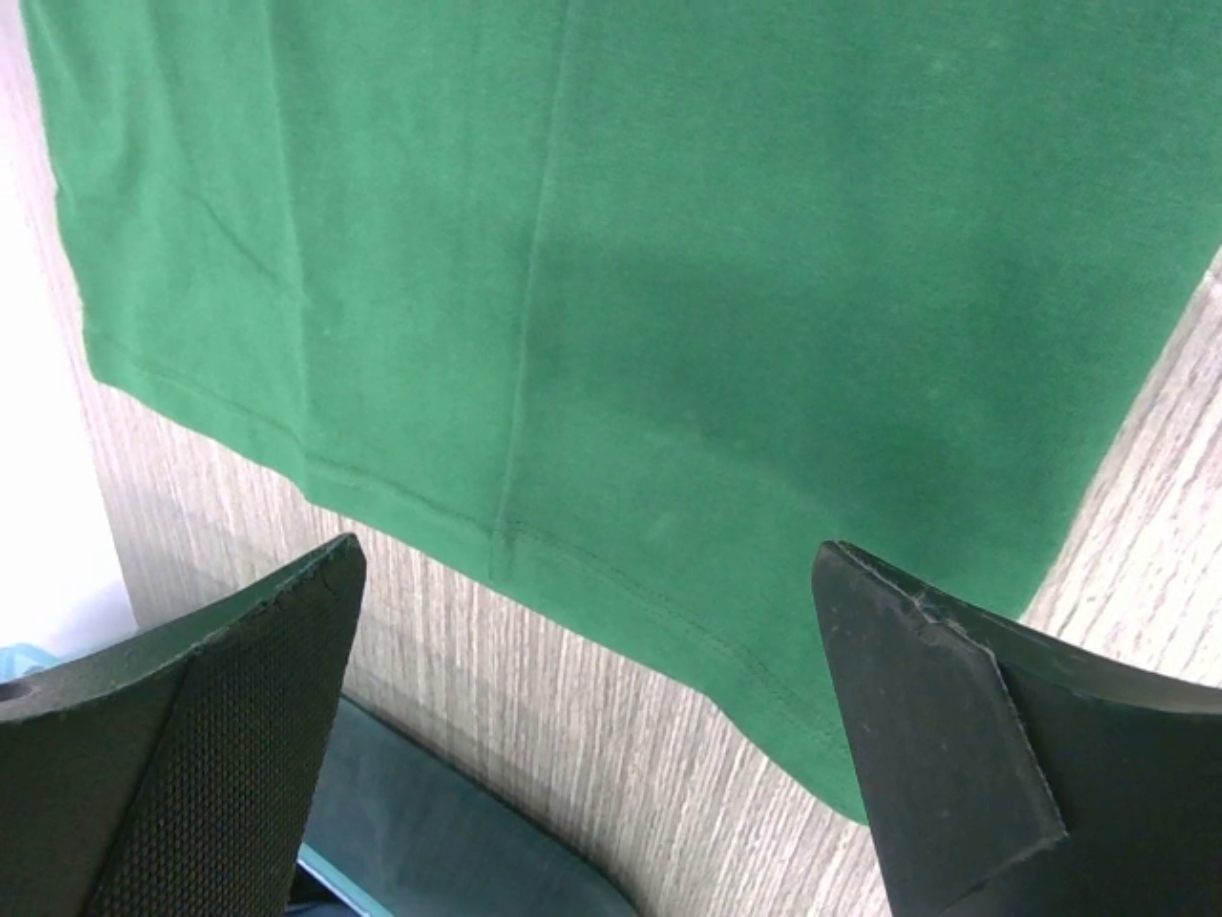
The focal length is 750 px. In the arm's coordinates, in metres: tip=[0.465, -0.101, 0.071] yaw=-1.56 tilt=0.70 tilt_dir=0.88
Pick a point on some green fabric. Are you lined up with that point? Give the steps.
Green fabric: pixel (625, 300)
Spot straight below the gripper: (713, 455)
Gap right in the image ≈ -0.026 m
Gap up in the image ≈ 0.036 m
Image right, in the arm's axes = (cos(yaw), sin(yaw)) = (cos(-1.56), sin(-1.56)) = (0.011, -1.000)
Image up, in the arm's axes = (-sin(yaw), cos(yaw)) = (1.000, 0.011)
Move = gap right × image right + gap up × image up = -0.026 × (0.011, -1.000) + 0.036 × (1.000, 0.011) = (0.036, 0.026) m
New position = tip + move = (0.465, -0.101) + (0.036, 0.026) = (0.501, -0.075) m
Length of the move = √(0.036² + 0.026²) = 0.044 m
Lined up (within 0.02 m)? 0.044 ≥ 0.02, so no
